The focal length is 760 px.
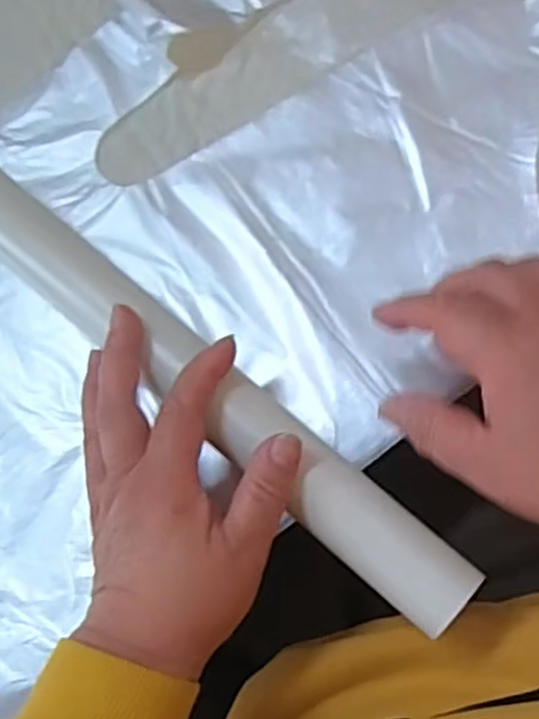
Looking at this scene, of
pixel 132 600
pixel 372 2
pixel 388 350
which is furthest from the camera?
pixel 372 2

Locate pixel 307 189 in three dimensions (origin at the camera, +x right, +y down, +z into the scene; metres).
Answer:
(0.022, -0.091, 0.436)

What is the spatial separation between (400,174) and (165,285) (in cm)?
14.2

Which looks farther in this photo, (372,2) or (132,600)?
(372,2)

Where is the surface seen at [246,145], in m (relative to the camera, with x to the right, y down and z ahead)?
(-0.012, -0.118, 0.452)

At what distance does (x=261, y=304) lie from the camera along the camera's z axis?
423 millimetres

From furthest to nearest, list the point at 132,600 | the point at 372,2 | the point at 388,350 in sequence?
1. the point at 372,2
2. the point at 388,350
3. the point at 132,600

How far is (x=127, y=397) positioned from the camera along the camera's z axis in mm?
376

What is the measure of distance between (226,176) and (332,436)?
6.36 inches

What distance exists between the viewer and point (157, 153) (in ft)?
1.52

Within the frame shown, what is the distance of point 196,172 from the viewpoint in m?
0.46

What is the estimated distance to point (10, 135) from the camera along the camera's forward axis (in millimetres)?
481

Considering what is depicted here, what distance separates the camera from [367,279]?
0.42 m

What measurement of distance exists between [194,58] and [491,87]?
6.62 inches

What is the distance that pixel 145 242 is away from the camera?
0.45m

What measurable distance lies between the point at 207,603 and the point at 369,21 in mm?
331

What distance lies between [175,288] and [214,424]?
0.317 feet

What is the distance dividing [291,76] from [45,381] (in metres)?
0.22

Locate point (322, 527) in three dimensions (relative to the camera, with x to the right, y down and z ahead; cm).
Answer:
(2.5, 8.0, 35.1)

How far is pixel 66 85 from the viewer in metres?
0.48

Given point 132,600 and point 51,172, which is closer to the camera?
point 132,600

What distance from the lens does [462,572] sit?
1.094 ft
